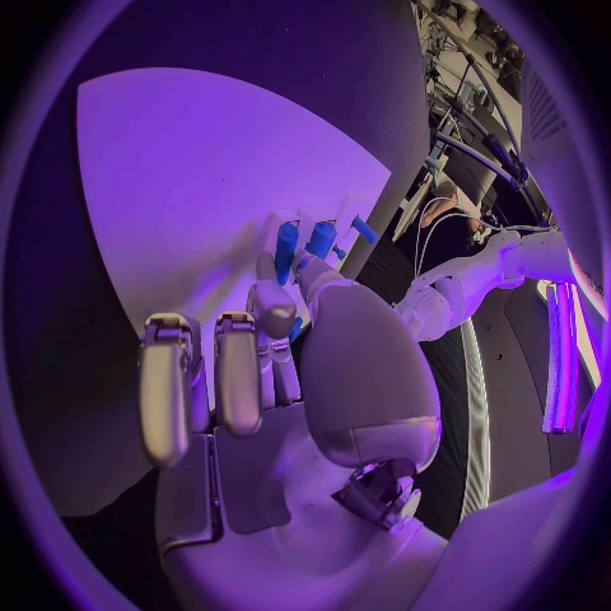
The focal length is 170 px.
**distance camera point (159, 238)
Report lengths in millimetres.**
66 mm

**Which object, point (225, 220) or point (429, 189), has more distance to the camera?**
point (429, 189)

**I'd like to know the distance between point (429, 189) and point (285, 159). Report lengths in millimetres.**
1714 mm

